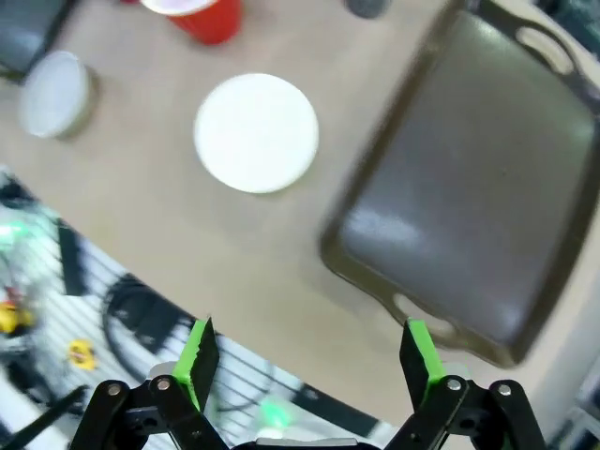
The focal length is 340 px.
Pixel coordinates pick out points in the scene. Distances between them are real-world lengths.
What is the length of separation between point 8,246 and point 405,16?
2.705 feet

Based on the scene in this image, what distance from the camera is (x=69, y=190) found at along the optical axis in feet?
1.252

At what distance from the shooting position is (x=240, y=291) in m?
0.372

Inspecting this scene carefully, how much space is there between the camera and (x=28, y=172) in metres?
0.386

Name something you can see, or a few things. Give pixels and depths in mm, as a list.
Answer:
- tray (477,198): 342 mm
- bowl (255,132): 317 mm

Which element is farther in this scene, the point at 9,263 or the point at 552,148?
the point at 9,263

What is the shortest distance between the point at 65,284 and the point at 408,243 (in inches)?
23.42

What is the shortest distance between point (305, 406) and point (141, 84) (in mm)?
537

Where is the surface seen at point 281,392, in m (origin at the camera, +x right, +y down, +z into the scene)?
(-0.032, 0.265, 0.521)

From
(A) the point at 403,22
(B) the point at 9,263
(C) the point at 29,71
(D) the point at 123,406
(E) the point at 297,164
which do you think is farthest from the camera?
(B) the point at 9,263

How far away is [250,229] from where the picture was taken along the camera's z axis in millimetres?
367

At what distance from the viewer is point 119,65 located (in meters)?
0.365

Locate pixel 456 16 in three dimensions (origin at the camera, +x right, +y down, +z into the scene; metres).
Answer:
(0.193, -0.269, 0.331)

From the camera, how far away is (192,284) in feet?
1.235

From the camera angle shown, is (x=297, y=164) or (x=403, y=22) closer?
(x=297, y=164)

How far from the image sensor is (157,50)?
14.20 inches

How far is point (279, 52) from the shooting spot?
0.352 meters

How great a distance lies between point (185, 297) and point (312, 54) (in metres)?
0.317
